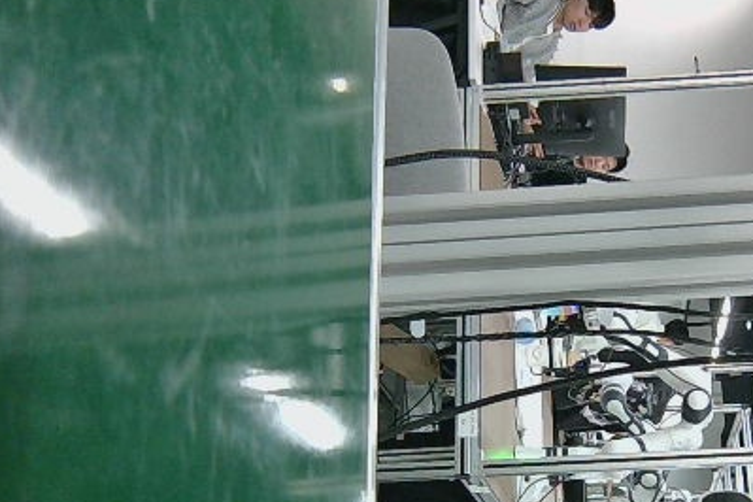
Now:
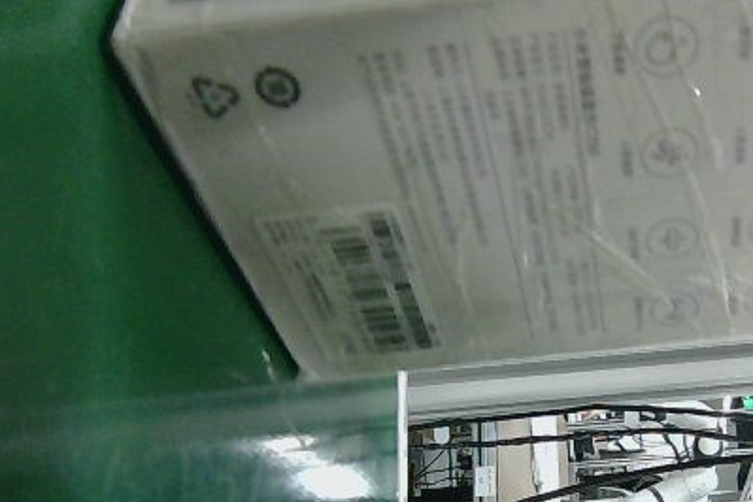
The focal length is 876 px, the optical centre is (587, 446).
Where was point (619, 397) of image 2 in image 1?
[597, 293]
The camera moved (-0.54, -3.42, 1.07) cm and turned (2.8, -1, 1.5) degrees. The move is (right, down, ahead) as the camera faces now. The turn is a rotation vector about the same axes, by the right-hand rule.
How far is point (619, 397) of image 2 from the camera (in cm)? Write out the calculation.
Match in image 1: (597, 293)
Lens distortion: small
Corrected for the turn = (597, 293) rotated by (-2.8, 1, -1.5) degrees = (609, 336)
Disparity in y = 336 - 397 = -61 px
Pixels from centre = 336 - 446 = -110 px
Depth = (focal length × move down - pixels from centre × move ahead) / disparity = (876 × (-3.42) - (-110) × 1.07) / (-61) = (-2995.92 - (-117.7)) / (-61) = -2878.22 / (-61) = 47.2 cm
